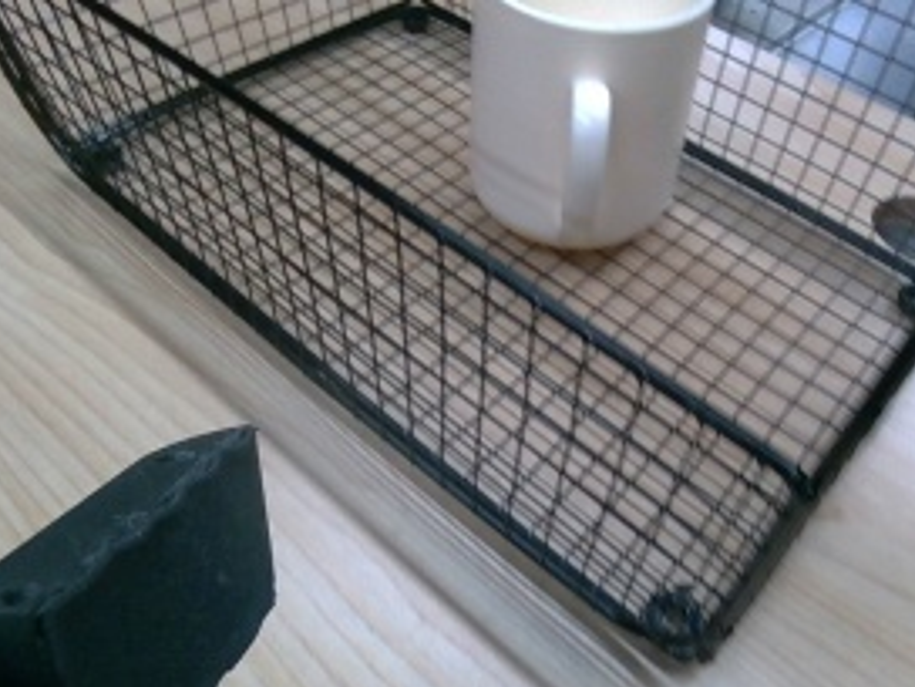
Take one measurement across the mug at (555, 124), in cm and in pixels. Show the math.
True span: about 7.4 cm
Opposite edges: (472, 124), (684, 124)
Apparent span = 684 - 472 = 212 px
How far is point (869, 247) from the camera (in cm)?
31.5
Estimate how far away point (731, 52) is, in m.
0.410
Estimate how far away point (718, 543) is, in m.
0.226
